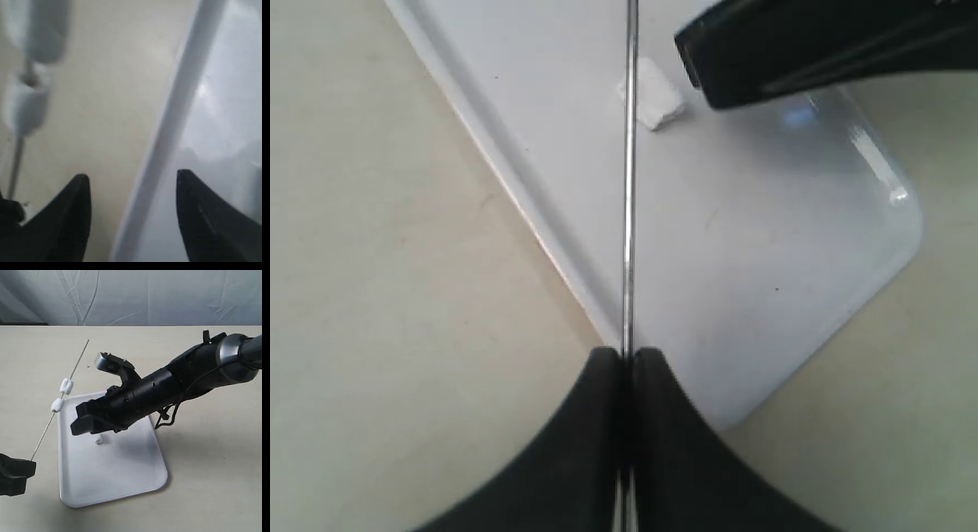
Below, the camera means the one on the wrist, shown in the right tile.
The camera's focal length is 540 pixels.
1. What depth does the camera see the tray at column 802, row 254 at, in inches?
~9.5 inches.
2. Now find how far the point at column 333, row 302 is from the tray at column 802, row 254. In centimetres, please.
~18.3 centimetres.
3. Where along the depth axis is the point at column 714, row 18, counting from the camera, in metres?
~0.158 metres.
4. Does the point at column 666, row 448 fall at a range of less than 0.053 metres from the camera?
No.
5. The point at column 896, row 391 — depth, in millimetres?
~241 millimetres.
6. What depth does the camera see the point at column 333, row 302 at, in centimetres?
~16.8 centimetres.
